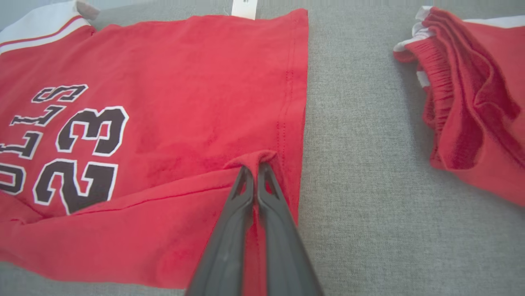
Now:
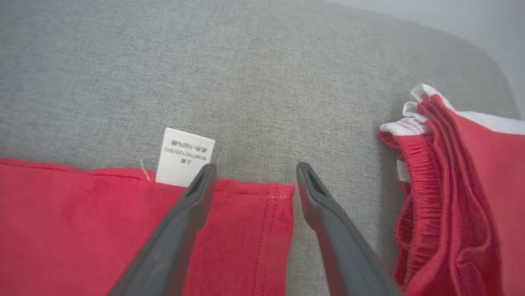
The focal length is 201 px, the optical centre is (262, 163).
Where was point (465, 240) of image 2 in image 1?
[477, 87]
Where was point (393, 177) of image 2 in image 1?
[416, 86]
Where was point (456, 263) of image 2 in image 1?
[474, 105]
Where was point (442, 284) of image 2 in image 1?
[469, 130]
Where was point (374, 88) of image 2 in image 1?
[385, 27]
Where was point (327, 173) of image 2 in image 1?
[353, 90]
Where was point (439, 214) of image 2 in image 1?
[452, 80]
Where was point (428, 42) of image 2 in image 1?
out of view
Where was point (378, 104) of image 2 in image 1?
[391, 37]
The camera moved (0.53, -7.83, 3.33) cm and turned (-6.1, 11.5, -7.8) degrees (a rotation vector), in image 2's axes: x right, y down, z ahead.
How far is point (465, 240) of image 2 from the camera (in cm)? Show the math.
Same point in image 1: (477, 87)
Lens distortion: too large to triangulate
Depth ≈ 9.3 cm
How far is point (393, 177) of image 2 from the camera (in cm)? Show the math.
Same point in image 1: (416, 86)
Lens distortion: small
Without the rotation = (416, 86) rotated by (6.1, -11.5, 7.8) degrees = (373, 89)
Parallax in y = 89 - 177 = -88 px
Pixels from centre = 89 - 163 = -74 px
Depth = (focal length · move down - pixels from centre · move ahead) / parallax = (201 · (-7.83) - (-74) · 3.33) / (-88) = (-1573.83 - (-246.42)) / (-88) = -1327.41 / (-88) = 15.1 cm
